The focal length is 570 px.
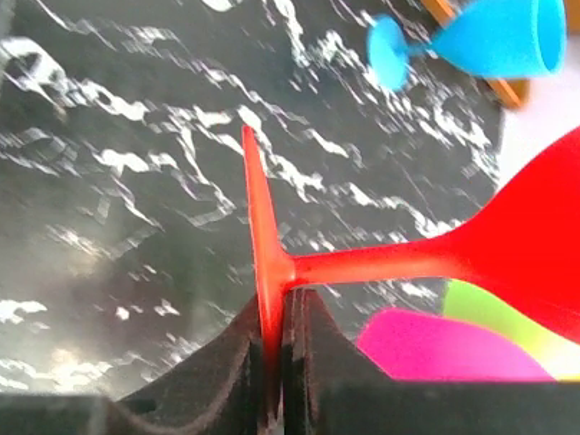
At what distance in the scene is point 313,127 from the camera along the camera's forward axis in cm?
50.3

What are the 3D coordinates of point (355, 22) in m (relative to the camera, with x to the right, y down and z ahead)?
(0.063, -0.188, 0.548)

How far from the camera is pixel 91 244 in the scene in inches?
13.60

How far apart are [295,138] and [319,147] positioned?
0.112ft

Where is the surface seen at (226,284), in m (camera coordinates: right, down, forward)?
(-0.048, 0.051, 0.428)

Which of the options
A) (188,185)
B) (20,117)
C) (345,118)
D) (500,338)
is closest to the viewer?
(500,338)

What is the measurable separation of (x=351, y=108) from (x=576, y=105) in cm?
44.3

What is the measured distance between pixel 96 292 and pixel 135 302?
2.9cm

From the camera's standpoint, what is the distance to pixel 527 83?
2.776 feet

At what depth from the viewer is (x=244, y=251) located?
44.2 cm

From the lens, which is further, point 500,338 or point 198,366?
point 500,338

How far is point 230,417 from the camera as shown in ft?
0.26

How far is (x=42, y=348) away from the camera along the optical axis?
1.059ft

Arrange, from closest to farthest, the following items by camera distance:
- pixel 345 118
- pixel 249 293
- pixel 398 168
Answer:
pixel 249 293 < pixel 345 118 < pixel 398 168

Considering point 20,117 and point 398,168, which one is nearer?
point 20,117

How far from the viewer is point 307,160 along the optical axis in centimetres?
49.8

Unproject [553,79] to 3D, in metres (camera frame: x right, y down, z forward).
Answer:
(0.393, -0.206, 0.830)

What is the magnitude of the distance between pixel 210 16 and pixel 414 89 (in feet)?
0.98

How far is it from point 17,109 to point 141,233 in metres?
0.10

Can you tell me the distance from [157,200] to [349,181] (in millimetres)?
221

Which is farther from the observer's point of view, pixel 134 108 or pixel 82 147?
pixel 134 108

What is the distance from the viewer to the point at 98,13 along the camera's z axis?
348mm

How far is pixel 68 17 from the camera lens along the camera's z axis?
1.095 feet
